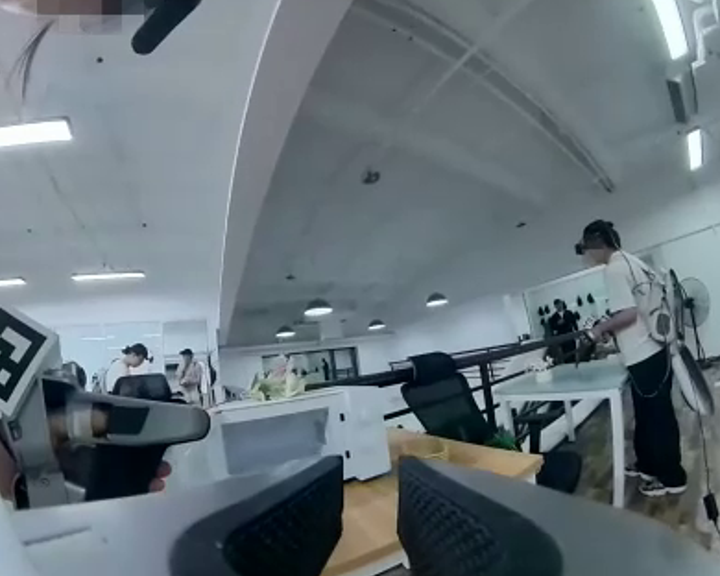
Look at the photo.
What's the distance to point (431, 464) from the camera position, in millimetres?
88 mm
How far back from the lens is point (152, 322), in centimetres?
420.4 cm
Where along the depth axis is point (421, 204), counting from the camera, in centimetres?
383.0 cm
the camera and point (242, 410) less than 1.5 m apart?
yes
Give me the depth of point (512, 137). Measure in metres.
2.868 m
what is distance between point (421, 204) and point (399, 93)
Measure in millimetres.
1721 mm
